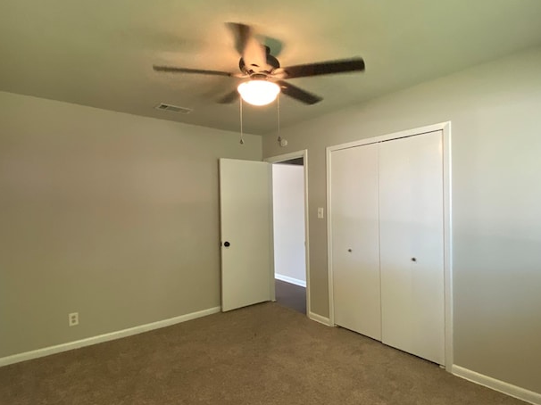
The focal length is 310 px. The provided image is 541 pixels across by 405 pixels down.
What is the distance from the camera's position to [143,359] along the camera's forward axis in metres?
2.82

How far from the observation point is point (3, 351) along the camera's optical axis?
2.71 meters

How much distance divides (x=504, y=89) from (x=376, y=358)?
241 cm

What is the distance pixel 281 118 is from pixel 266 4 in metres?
2.11

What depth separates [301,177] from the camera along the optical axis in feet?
18.3

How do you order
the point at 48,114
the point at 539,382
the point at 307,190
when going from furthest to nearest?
the point at 307,190
the point at 48,114
the point at 539,382

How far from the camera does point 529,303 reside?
2.19 meters

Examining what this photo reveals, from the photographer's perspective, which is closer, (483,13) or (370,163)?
(483,13)

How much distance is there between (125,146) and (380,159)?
2.69 metres

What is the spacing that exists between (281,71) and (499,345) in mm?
2535

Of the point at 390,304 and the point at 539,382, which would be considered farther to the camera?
the point at 390,304

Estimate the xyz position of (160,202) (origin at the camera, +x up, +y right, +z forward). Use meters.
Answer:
(-0.01, -1.29, 3.64)

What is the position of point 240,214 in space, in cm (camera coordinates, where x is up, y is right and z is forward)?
(-16, -41, 423)

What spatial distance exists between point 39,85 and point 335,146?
9.30 feet

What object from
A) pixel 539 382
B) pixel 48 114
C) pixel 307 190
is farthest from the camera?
pixel 307 190

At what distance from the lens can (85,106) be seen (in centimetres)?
314

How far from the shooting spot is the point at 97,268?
3208 mm

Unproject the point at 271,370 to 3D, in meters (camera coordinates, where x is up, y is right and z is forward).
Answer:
(-1.42, 0.01, 2.60)

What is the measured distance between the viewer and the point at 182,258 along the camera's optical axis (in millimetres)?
3810

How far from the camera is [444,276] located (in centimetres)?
263

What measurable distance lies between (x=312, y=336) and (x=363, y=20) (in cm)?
287

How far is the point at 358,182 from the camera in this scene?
10.8 feet
